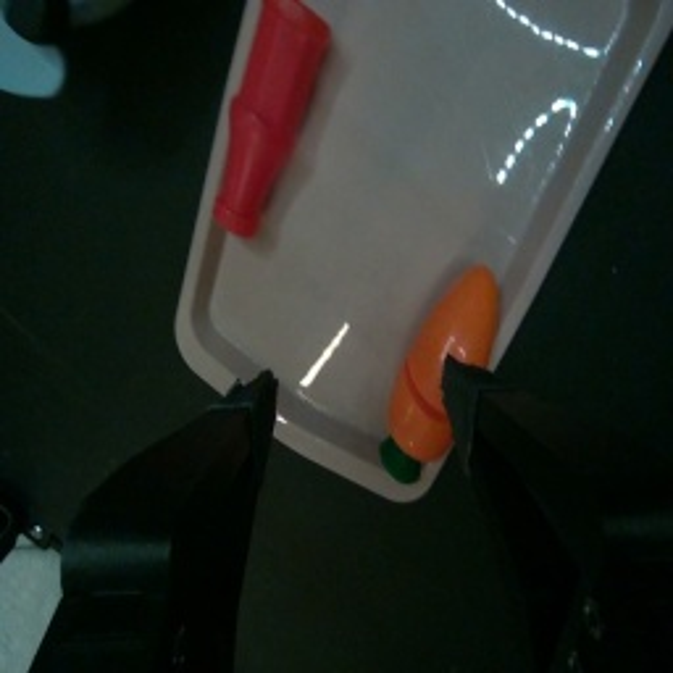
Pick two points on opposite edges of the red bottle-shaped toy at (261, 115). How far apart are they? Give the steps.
Physical span: about 2.8 cm
Edges: (233, 106), (298, 127)
Apparent span = sqrt((298 - 233)^2 + (127 - 106)^2) = 68 px
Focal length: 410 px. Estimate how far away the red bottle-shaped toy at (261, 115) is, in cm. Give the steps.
Distance = focal length * physical span / apparent span = 410 * 2.8 / 68 = 16.9 cm
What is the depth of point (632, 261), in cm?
18.1
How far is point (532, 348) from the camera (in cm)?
19.8
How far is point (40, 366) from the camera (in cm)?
25.2
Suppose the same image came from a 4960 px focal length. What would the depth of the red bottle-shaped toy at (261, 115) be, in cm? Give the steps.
Distance = focal length * physical span / apparent span = 4960 * 2.8 / 68 = 204.2 cm
